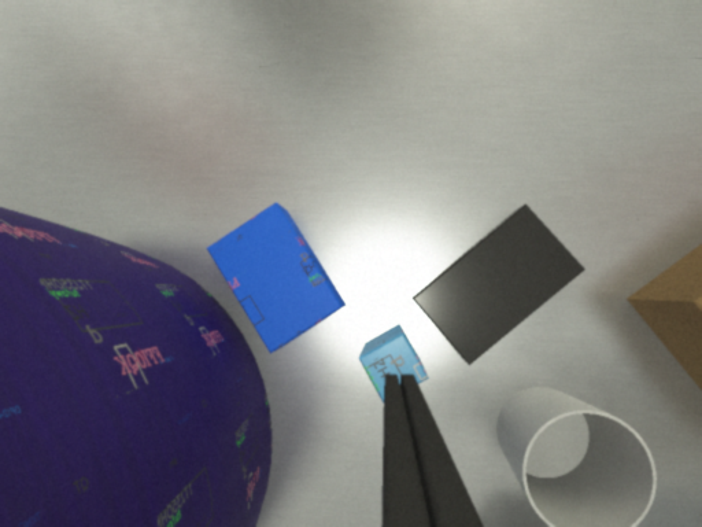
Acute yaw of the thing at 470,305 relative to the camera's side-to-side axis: 40°
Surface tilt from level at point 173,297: 85°
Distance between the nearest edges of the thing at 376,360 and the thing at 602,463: 1.7 in
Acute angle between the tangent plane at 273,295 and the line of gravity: 90°
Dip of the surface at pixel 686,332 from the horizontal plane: 90°
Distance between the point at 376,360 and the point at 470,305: 2.3 in
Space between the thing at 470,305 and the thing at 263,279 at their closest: 1.3 in
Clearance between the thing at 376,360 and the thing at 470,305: 0.5 in
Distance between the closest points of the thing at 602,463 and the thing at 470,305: 1.1 in
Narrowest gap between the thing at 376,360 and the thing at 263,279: 0.8 in
